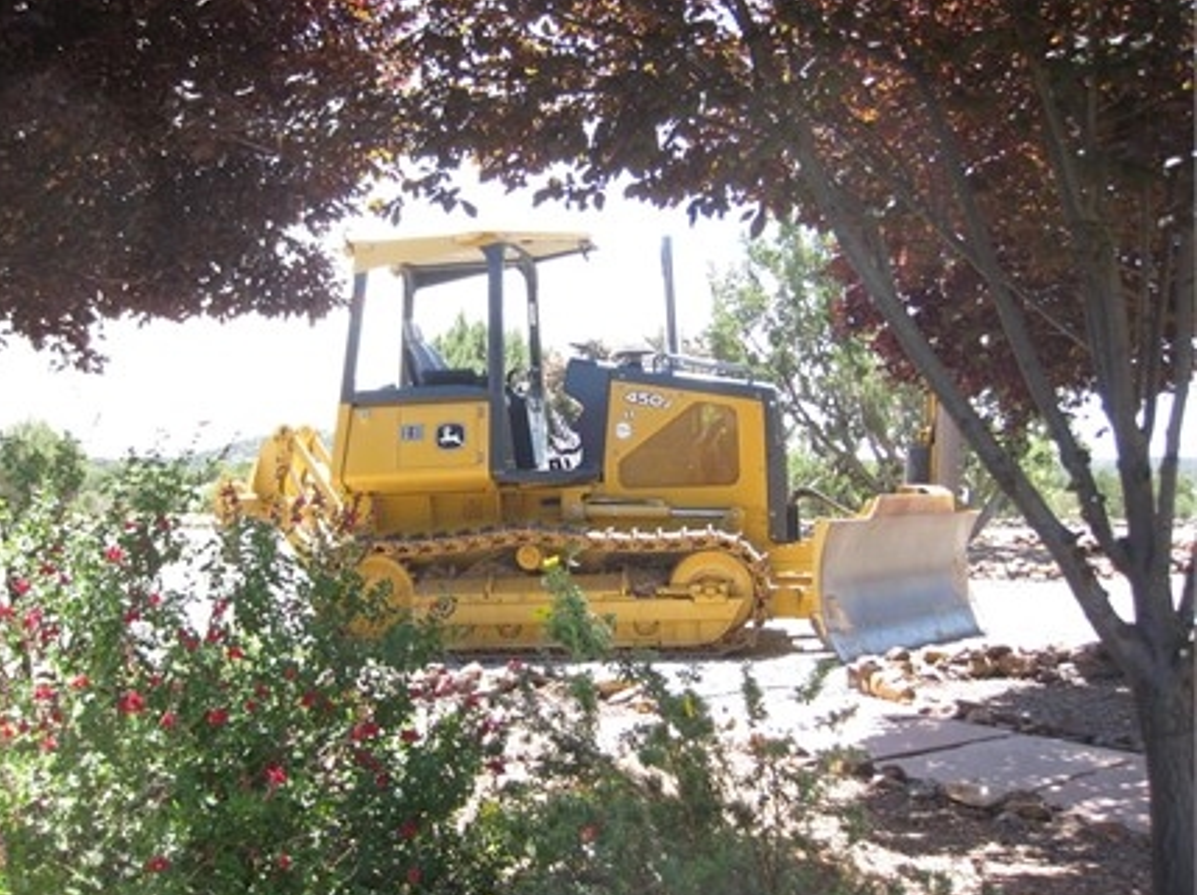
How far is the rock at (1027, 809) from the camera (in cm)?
489.5
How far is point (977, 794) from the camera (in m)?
5.062
